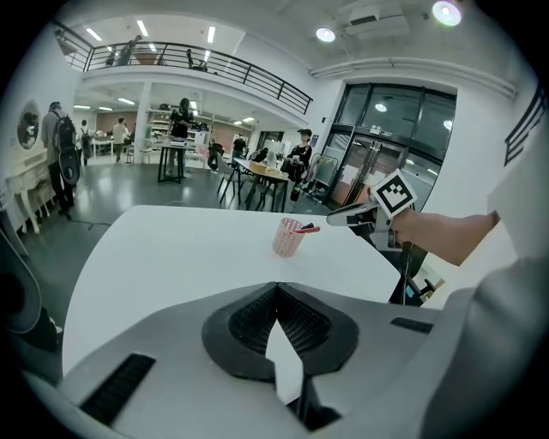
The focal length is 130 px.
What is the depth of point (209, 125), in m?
3.384
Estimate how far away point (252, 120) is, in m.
4.926
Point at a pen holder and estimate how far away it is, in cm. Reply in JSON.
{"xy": [286, 241], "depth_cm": 38.1}
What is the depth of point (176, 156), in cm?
235.9
